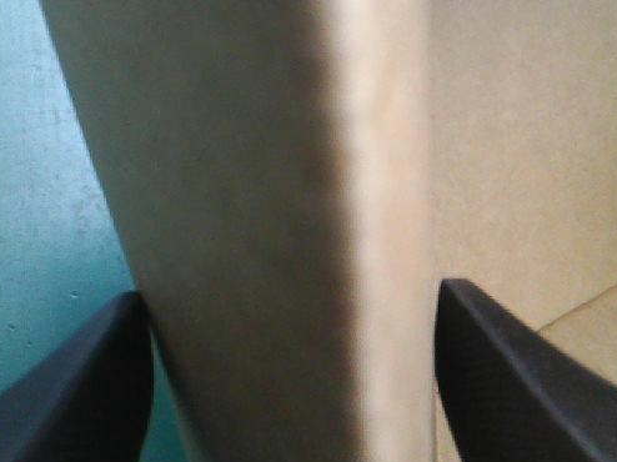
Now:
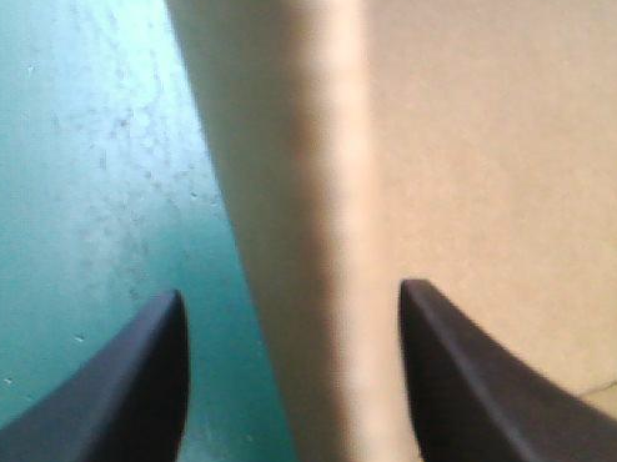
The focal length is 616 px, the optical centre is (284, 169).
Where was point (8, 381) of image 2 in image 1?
[25, 333]
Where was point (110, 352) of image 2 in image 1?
on the gripper
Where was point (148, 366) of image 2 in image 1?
on the gripper
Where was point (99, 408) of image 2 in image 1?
on the gripper
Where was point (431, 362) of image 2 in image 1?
on the gripper
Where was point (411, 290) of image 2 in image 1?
on the gripper
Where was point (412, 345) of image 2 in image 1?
on the gripper
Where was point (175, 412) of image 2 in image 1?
on the gripper
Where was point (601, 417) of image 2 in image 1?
on the gripper
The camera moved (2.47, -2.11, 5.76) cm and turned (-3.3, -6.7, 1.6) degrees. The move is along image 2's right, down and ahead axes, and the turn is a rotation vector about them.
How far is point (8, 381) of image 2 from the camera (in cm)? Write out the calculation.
In image 1: (25, 333)
Lens distortion: small
With the camera's turn undone = (25, 333) rotated by (3.3, 6.7, -1.6) degrees = (113, 296)
Shift in x = 113 - 8 = 105 px
Pixels from centre = 113 - 284 = -171 px
Depth = (focal length × move right - pixels from centre × move ahead) / shift = (616 × 2.47 - (-171) × 5.76) / 105 = (1521.52 - (-984.96)) / 105 = 2506.48 / 105 = 23.9 cm
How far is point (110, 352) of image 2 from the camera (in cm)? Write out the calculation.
In image 1: it moves with the camera, so can't triangulate
Depth by eye ≈ 9.2 cm
